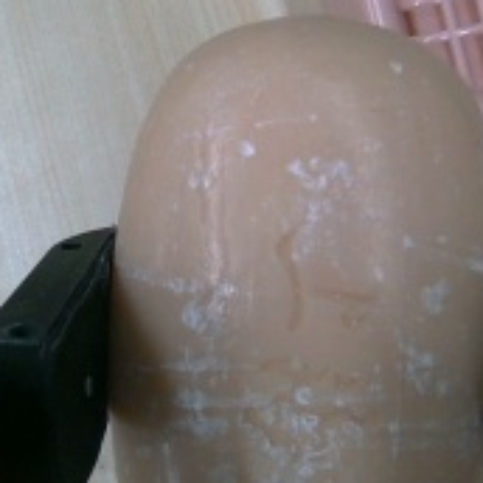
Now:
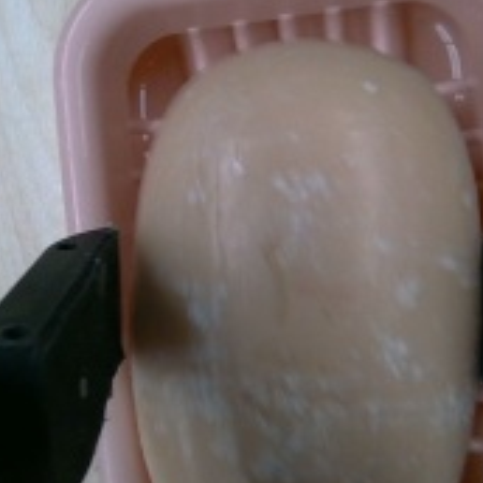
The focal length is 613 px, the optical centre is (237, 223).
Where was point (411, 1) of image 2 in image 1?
out of view
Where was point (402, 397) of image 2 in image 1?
moved
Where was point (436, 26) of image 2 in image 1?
out of view
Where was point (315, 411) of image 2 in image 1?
moved
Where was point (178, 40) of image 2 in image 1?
out of view
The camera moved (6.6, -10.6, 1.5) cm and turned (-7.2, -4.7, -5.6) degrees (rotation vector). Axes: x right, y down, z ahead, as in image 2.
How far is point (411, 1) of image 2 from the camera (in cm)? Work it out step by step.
Match in image 1: out of view, so can't triangulate
Depth by eye ≈ 10.4 cm
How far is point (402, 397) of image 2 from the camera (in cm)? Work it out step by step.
Match in image 1: it moved, so can't triangulate
Depth by eye ≈ 7.5 cm
